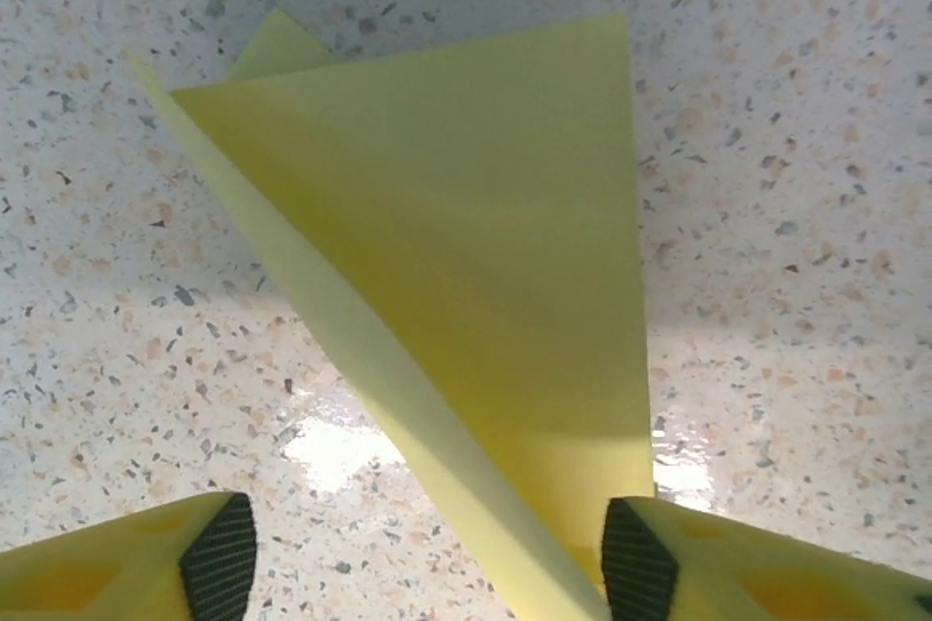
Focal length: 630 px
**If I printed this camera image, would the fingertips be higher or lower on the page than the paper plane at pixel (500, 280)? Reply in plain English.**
In the camera image, the fingertips appear lower than the paper plane at pixel (500, 280).

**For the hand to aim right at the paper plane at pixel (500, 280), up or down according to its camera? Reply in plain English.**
In the camera picture, the jaws need to travel toward the paper plane at pixel (500, 280) by going up.

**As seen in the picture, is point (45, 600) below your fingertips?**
Yes.

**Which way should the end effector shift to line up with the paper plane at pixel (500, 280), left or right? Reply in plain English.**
Aligning the TCP with the paper plane at pixel (500, 280) requires a shift to the right.

